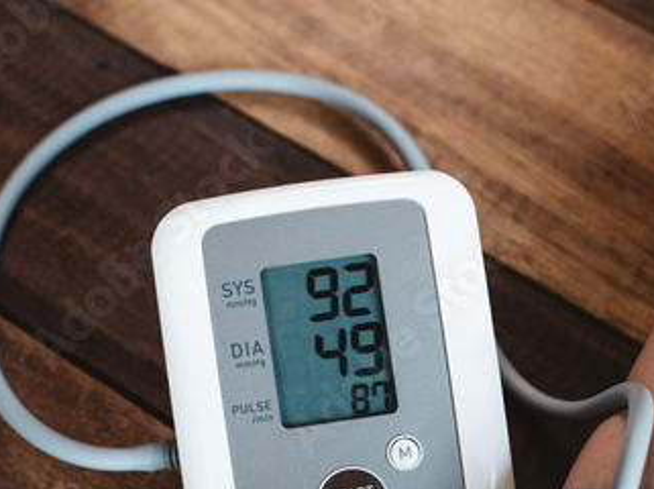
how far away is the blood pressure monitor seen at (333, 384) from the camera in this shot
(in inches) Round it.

approx. 16 in

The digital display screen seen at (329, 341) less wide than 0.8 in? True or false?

false

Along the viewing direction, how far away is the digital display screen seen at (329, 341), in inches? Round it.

approx. 16 in

